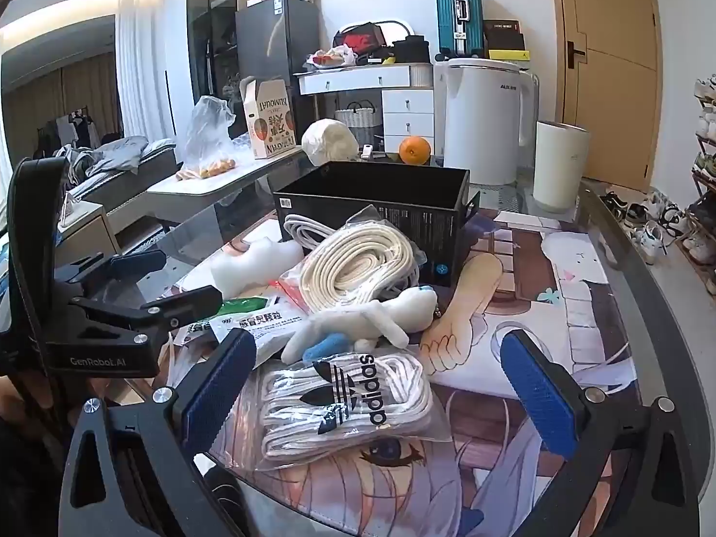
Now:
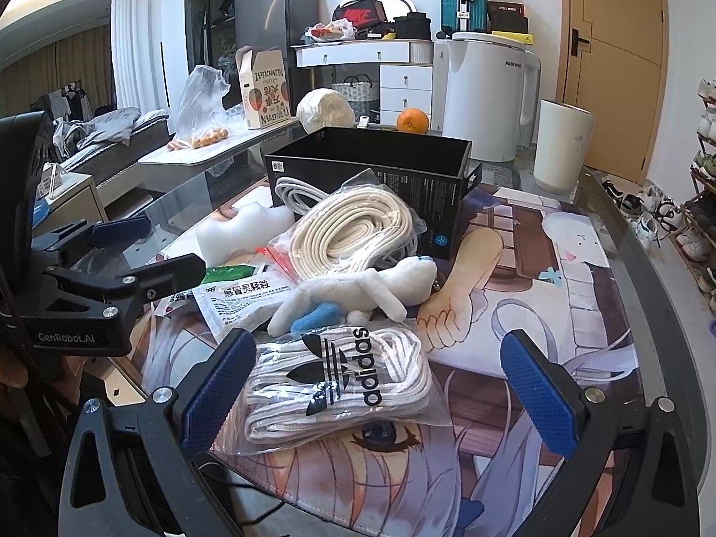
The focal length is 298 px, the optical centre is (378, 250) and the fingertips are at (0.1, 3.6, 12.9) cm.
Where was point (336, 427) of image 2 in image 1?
[345, 445]
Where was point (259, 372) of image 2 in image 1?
[275, 396]
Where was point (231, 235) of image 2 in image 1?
[244, 269]
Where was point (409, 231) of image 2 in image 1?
[411, 263]
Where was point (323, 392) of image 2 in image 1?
[333, 413]
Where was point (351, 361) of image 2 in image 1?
[358, 385]
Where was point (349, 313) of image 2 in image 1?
[356, 342]
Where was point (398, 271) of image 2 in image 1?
[401, 301]
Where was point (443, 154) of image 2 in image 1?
[441, 187]
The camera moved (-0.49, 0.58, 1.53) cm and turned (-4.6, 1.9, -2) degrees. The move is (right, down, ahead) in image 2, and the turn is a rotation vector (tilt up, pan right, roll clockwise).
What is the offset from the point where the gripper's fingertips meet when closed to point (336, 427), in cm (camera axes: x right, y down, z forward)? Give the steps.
Same point in image 1: (345, 445)
Lens distortion: too large to triangulate
Depth by eye ≈ 12.2 cm
Right of the camera ≈ -2.0 cm
Down from the camera ≈ 8.4 cm
Offset = (right, down, depth) - fingertips = (-2.0, 8.4, 12.2) - (0.1, 3.6, 12.9) = (-2.1, 4.8, -0.7) cm
Between the fingers? no
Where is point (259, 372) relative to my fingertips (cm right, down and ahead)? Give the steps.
Same point in image 1: (275, 396)
Lens distortion: too large to triangulate
Depth by eye ≈ 13.7 cm
Right of the camera ≈ -6.2 cm
Down from the camera ≈ 6.4 cm
Offset = (right, down, depth) - fingertips = (-6.2, 6.4, 13.7) - (0.1, 3.6, 12.9) = (-6.3, 2.8, 0.8) cm
Between the fingers? no
